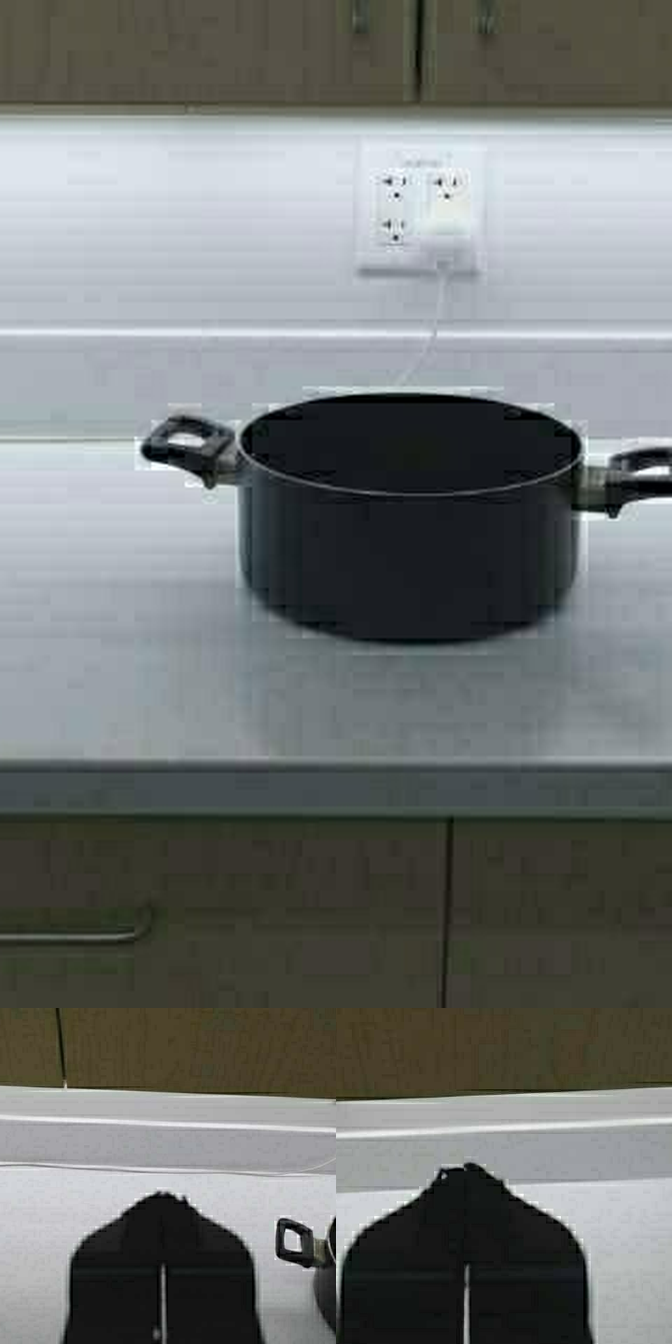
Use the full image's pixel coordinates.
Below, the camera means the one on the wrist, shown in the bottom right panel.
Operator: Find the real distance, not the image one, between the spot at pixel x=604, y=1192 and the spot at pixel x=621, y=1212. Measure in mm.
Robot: Roughly 46 mm.
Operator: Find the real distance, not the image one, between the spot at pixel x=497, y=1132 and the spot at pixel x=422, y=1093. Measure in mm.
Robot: Roughly 383 mm.
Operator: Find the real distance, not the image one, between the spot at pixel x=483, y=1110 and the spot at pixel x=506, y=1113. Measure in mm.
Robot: Roughly 30 mm.
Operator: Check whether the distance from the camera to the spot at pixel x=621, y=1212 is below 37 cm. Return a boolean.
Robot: False
